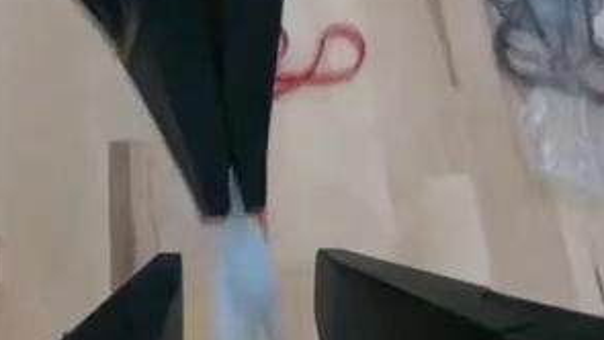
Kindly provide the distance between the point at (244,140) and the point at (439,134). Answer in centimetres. 24 centimetres
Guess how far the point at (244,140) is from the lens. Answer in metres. 0.12 metres
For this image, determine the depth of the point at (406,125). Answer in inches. 13 inches
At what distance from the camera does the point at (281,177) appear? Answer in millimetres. 311 millimetres
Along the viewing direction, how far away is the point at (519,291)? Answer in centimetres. 33 centimetres
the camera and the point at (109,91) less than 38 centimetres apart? yes
